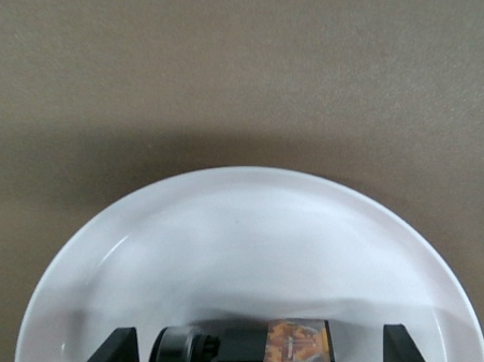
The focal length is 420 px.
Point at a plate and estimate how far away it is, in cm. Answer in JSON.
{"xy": [215, 247], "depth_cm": 16.5}
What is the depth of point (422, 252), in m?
0.153
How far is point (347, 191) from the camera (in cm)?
15.0
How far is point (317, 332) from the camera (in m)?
0.160
